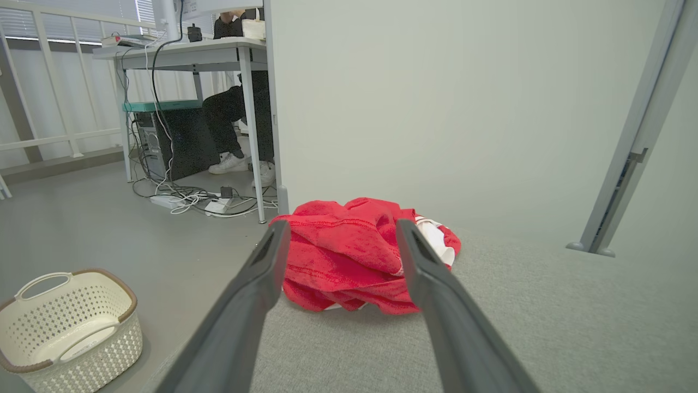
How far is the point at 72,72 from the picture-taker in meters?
1.835

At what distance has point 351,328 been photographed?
0.887 ft

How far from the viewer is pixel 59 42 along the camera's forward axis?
5.525 feet

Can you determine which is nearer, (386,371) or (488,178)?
(386,371)

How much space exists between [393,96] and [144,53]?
3.754ft

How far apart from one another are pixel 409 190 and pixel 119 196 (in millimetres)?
1678

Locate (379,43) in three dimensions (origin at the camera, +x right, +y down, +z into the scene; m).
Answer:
(0.082, -0.446, 0.727)

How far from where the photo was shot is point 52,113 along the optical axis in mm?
1816

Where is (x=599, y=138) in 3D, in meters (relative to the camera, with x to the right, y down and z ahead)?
(0.585, -0.158, 0.605)

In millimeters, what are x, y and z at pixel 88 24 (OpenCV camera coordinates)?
(-1830, -1270, 1739)

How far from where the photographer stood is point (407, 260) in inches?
3.55

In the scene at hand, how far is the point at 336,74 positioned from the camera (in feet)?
2.630

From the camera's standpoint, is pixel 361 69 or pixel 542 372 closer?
pixel 542 372

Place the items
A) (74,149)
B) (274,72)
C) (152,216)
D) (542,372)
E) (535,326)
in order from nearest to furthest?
(542,372) → (535,326) → (274,72) → (152,216) → (74,149)

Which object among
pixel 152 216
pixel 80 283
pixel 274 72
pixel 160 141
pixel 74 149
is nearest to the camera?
pixel 80 283

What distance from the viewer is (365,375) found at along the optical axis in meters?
0.225

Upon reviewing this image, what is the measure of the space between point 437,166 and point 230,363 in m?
0.787

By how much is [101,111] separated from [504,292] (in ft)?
9.432

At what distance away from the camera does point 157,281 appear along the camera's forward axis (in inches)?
34.61

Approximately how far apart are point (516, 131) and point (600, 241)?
1.192ft

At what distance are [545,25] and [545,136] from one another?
24.6 cm

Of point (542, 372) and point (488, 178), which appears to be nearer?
point (542, 372)

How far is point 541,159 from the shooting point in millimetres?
667
